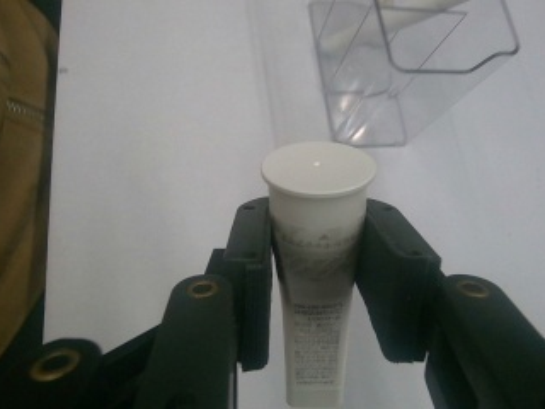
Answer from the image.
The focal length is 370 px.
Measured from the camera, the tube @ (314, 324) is 10.4 centimetres away.
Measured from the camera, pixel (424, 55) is 23.6 centimetres away.
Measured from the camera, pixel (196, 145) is 23.7 centimetres away.
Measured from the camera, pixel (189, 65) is 25.2 centimetres away.
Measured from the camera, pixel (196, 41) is 25.9 centimetres away.
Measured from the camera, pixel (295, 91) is 26.4 centimetres away.
